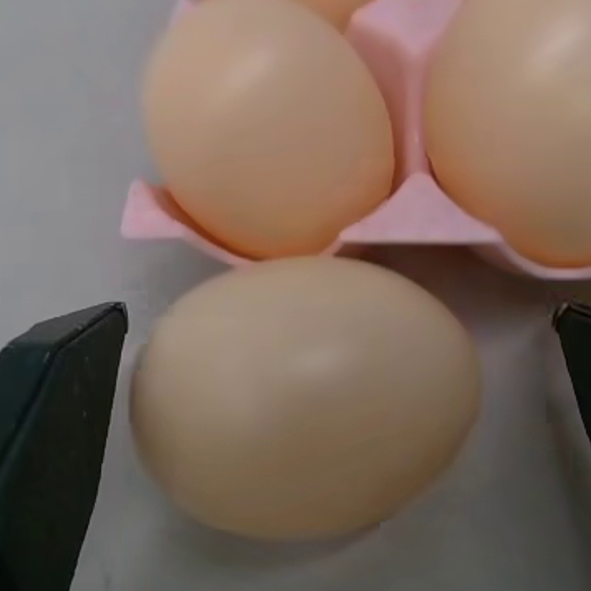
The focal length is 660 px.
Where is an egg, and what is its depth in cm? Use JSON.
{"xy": [304, 394], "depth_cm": 7.5}
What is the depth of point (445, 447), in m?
0.08
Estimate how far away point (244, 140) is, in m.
0.09
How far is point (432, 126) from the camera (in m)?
0.10
